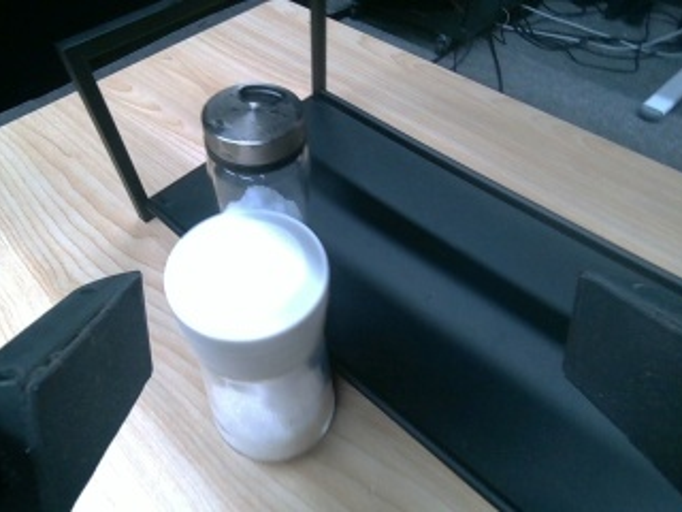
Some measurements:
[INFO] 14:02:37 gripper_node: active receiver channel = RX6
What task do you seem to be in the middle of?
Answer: I seem to be reaching for a jar, perhaps to move it on or off the black tray.
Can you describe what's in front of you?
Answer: Between my dark gripper fingers, a glass container with a white lid stands on a wooden table beside a black tray with a raised frame handle, where a glass container with a metal lid stands, and cables lie on the floor beyond.
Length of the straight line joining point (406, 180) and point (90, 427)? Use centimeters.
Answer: 33.3 cm
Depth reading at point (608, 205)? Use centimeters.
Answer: 38.6 cm
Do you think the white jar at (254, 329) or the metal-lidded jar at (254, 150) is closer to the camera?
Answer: the white jar
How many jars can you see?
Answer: Two jars.
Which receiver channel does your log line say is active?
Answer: The active receiver channel is RX6.
